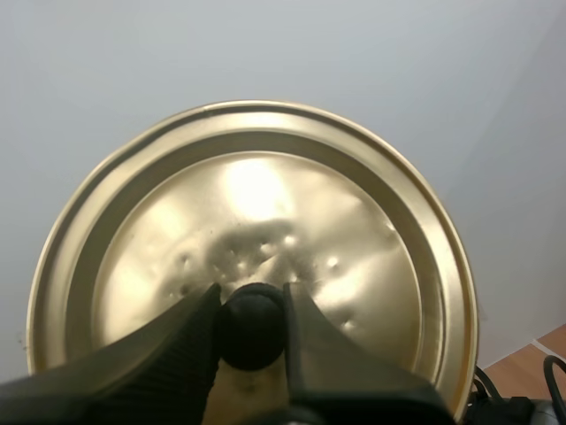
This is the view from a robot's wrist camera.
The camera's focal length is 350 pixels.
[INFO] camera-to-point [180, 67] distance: 389 millimetres
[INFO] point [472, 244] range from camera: 559 millimetres
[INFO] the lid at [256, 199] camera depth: 155 millimetres
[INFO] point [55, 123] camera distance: 373 millimetres
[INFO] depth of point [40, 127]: 370 millimetres
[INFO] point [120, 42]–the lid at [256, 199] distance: 323 millimetres
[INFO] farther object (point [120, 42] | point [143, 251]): point [120, 42]
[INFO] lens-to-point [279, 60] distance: 414 millimetres
